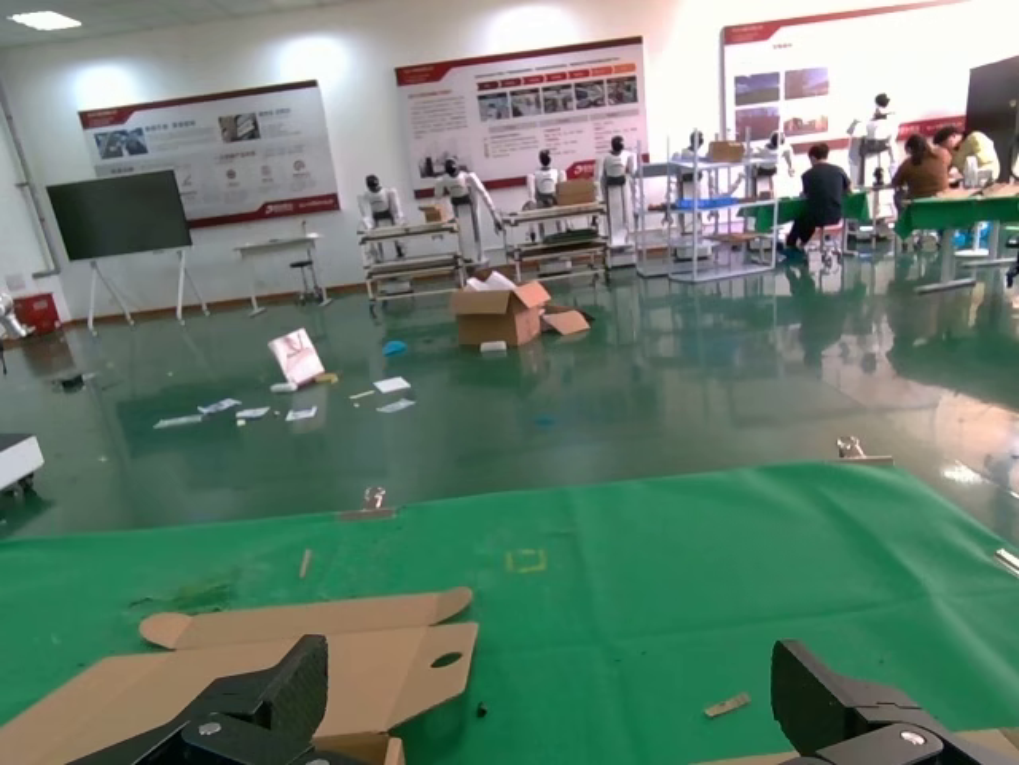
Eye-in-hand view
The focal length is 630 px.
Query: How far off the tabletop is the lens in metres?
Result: The camera is at 0.344 metres.
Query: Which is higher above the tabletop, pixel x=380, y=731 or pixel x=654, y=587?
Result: It's pixel x=380, y=731.
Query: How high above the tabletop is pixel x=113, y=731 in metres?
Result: It's 0.036 metres up.
